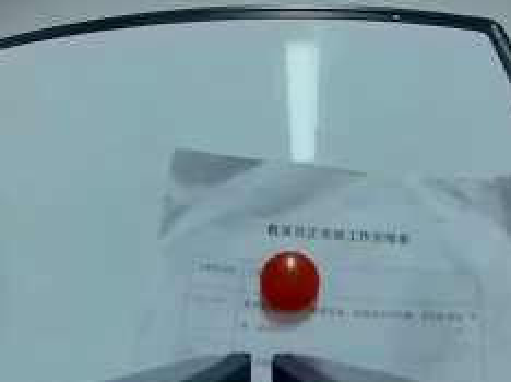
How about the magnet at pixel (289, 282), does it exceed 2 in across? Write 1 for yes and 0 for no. 0
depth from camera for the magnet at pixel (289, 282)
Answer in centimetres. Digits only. 15.1
